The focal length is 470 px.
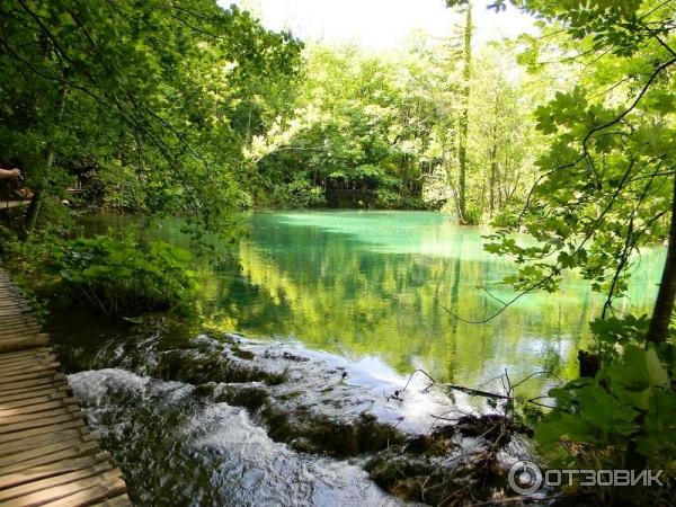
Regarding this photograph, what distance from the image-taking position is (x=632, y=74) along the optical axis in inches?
121

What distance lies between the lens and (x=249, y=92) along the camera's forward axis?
4871 mm

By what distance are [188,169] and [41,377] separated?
204 centimetres

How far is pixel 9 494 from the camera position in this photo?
226 cm

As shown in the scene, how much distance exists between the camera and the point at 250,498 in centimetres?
340

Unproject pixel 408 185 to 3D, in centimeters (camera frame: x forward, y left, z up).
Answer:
(4347, -648, 627)

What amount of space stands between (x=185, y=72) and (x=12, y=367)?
136 inches

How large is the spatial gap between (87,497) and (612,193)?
311 cm

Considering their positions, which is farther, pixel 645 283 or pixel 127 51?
pixel 645 283

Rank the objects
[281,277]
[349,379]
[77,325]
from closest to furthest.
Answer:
[349,379], [77,325], [281,277]

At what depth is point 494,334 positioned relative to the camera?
738cm

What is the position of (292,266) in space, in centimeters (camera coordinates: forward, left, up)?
(1278, 123, -35)

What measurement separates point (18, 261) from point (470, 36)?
24595 millimetres

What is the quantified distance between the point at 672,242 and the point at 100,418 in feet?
15.5

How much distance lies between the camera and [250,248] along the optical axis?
15266 mm

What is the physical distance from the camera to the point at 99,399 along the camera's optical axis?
484cm

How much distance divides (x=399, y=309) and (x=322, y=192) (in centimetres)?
3167

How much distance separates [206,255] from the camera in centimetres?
491

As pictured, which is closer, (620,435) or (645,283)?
(620,435)

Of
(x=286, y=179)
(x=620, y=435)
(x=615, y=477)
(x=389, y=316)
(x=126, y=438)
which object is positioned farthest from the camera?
(x=286, y=179)

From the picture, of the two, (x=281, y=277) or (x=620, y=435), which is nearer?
(x=620, y=435)

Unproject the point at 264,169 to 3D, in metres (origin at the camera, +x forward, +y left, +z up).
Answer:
(37.28, 5.82, 6.62)

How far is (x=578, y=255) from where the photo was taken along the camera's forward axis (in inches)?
102
